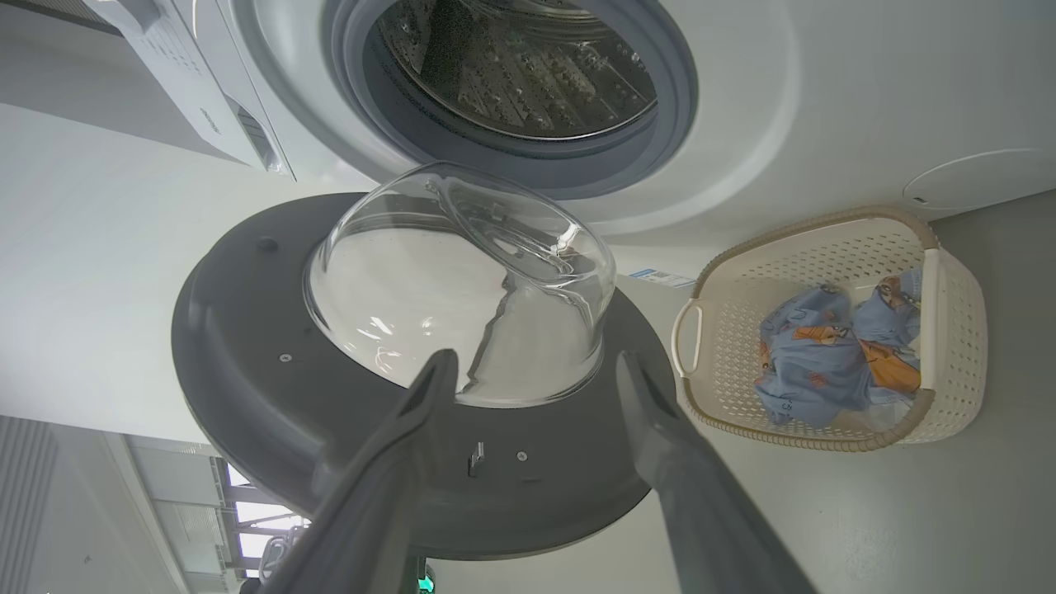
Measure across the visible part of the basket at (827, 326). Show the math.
True size ≈ 23.2 cm
Edge pixels: (811, 219), (846, 450)
Size in pixels = √((846 - 811)² + (450 - 219)²) = 234 px
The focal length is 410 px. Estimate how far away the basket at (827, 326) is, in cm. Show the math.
Depth = focal length × true size / size in pixels = 410 × 23.2 / 234 = 40.6 cm
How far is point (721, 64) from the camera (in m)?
0.29
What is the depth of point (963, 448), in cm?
36.3
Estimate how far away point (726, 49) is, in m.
0.27
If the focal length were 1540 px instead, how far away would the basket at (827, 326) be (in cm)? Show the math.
Depth = focal length × true size / size in pixels = 1540 × 23.2 / 234 = 152.7 cm
